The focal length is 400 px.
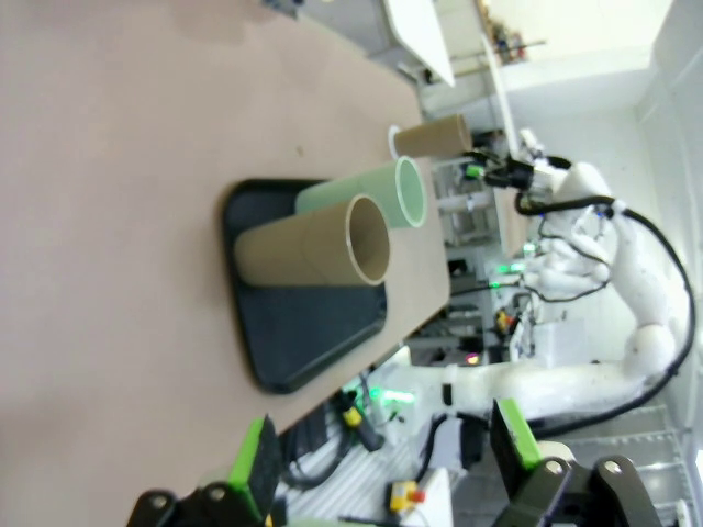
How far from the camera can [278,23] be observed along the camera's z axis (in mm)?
533

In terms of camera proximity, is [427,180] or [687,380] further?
[687,380]

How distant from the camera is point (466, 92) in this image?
3402mm

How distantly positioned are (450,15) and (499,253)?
2427 mm

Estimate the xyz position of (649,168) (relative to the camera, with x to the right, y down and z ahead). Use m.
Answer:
(3.447, -1.180, 3.641)

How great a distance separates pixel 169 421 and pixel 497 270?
2.345 meters

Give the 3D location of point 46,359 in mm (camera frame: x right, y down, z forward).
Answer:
(-241, 70, 245)

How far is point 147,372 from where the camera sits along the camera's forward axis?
1.075 ft

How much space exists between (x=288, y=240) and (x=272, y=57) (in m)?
0.313

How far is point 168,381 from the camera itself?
0.345 m

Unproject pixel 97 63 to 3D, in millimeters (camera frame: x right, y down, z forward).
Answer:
(-242, -196, 288)

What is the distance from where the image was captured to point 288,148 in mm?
534

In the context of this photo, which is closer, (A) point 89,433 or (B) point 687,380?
(A) point 89,433

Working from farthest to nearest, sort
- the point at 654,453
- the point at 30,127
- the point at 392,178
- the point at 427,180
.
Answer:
the point at 654,453
the point at 427,180
the point at 392,178
the point at 30,127

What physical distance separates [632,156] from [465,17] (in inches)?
98.03

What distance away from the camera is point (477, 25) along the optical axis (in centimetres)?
313.5

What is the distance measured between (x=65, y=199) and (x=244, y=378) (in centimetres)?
26.8

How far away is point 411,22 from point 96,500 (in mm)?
1416

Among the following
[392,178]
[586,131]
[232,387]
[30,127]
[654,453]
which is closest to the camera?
[30,127]

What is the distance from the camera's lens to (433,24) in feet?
4.531

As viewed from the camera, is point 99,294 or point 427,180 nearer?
point 99,294

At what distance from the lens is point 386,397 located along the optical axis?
0.947m

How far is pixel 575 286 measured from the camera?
6.834ft
